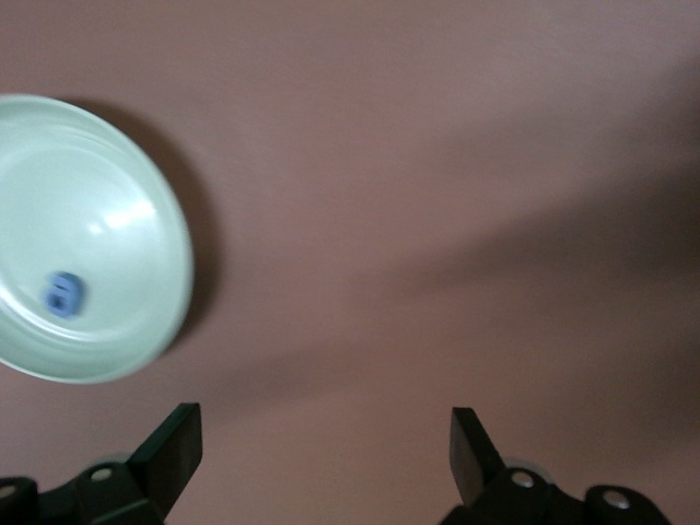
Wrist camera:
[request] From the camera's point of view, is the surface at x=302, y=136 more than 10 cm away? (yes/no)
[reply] Yes
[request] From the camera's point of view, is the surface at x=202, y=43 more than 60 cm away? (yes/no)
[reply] No
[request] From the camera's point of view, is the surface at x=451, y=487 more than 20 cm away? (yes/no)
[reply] Yes
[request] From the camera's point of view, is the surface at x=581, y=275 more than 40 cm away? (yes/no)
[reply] No
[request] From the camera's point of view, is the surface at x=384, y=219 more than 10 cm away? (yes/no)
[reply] Yes
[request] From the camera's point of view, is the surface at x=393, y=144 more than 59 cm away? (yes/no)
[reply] No
